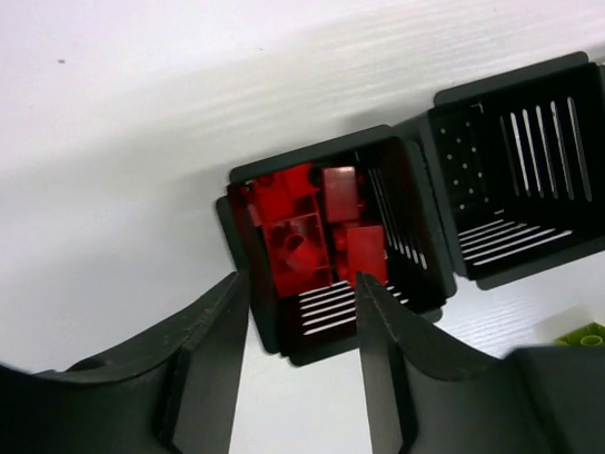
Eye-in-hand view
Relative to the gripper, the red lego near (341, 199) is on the right.
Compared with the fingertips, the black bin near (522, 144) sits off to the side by 12cm right.
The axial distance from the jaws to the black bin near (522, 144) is 11cm.
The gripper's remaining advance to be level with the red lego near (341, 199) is 9cm.
